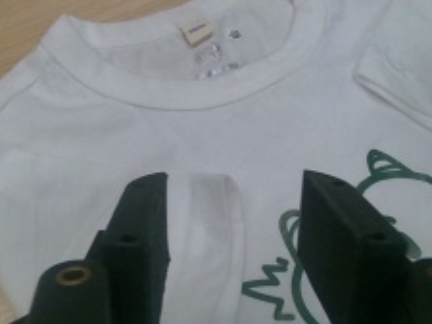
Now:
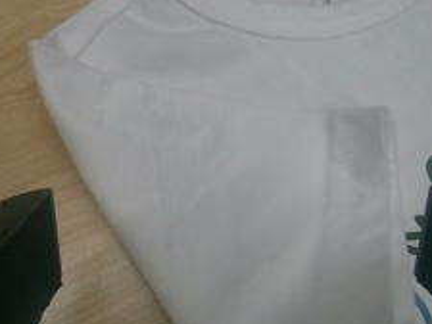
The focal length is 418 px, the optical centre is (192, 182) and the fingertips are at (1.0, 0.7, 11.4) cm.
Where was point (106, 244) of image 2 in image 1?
out of view
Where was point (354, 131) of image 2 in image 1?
[208, 194]
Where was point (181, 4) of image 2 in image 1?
[77, 81]
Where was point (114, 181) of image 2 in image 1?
[0, 237]
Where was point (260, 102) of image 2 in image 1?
[135, 167]
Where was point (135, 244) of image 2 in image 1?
[10, 291]
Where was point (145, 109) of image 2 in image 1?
[31, 176]
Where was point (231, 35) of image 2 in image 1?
[118, 108]
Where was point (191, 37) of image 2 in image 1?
[83, 110]
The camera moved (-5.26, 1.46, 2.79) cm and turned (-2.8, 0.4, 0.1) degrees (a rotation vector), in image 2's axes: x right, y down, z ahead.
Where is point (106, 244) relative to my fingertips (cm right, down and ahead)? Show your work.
Match in image 1: out of view, so can't triangulate
Depth: about 13.5 cm
Right of the camera = (x - centre x) * depth / focal length = (106 - 192) * 13.5 / 418 = -2.8 cm
Down from the camera = (y - centre y) * depth / focal length = (244 - 182) * 13.5 / 418 = 2.0 cm
From the fingertips = (right, down, depth) - fingertips = (-2.8, 2.0, 13.5) - (1.0, 0.7, 11.4) = (-3.8, 1.3, 2.1) cm
Would the fingertips close on that exact spot? no
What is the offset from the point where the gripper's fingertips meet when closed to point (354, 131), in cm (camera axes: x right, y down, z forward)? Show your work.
Match in image 1: (208, 194)
Lens distortion: small
Without the rotation = (208, 194) rotated by (2.8, -0.4, -0.1) degrees = (205, 174)
Parallax in x = 205 - 354 = -149 px
Pixels from centre = 205 - 192 = 13 px
Depth = (focal length * move right - pixels from centre * move ahead) / parallax = (418 * (-5.26) - 13 * 2.79) / (-149) = (-2198.68 - 36.27) / (-149) = -2234.95 / (-149) = 15.0 cm
Right of the camera = (x - centre x) * depth / focal length = (354 - 192) * 15.0 / 418 = 5.8 cm
Down from the camera = (y - centre y) * depth / focal length = (131 - 182) * 15.0 / 418 = -1.8 cm
From the fingertips = (right, down, depth) - fingertips = (5.8, -1.8, 15.0) - (1.0, 0.7, 11.4) = (4.8, -2.5, 3.6) cm
Would the fingertips close on that exact spot? no
